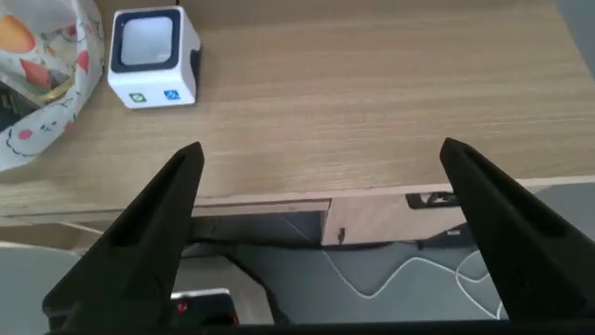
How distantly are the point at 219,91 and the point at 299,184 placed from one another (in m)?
0.171

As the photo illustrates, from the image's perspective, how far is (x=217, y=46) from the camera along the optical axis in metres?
0.443

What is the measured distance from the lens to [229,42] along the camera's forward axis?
44.6 centimetres

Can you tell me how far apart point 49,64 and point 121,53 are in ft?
0.375

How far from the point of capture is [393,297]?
1040 millimetres

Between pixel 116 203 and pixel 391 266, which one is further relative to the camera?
pixel 391 266

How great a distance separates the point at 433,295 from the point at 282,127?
0.955 meters

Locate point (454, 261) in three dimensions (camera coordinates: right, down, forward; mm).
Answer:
(570, 348, 1078)

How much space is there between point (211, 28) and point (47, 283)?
1105 millimetres

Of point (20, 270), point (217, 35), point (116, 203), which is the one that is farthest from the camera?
point (20, 270)

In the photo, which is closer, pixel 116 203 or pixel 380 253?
pixel 116 203

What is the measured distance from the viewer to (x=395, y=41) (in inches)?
17.38

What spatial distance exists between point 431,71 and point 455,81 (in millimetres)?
34

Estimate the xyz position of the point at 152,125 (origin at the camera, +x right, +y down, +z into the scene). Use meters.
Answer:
(-0.188, -0.053, 0.397)

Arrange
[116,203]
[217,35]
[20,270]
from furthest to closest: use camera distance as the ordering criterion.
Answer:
[20,270]
[217,35]
[116,203]

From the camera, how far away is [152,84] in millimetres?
375

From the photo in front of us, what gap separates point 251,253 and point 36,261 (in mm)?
753

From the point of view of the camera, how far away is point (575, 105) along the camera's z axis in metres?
0.405

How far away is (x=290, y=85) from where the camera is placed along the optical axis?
1.364ft

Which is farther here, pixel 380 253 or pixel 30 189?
pixel 380 253

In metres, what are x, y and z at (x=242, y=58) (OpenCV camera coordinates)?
(-0.076, -0.154, 0.435)

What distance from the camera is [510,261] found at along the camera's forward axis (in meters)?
0.081

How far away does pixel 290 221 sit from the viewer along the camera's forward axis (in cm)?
108.6
